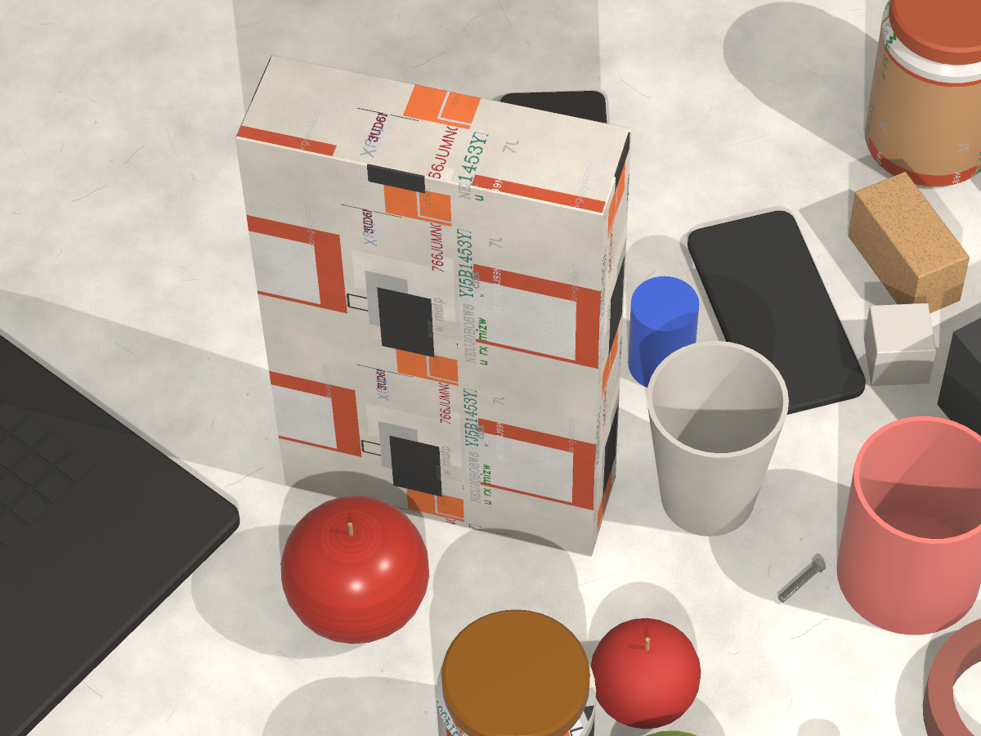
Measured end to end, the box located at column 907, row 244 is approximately 0.09 m.
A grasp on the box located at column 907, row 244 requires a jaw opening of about 0.06 m.
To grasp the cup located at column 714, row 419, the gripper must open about 0.07 m.
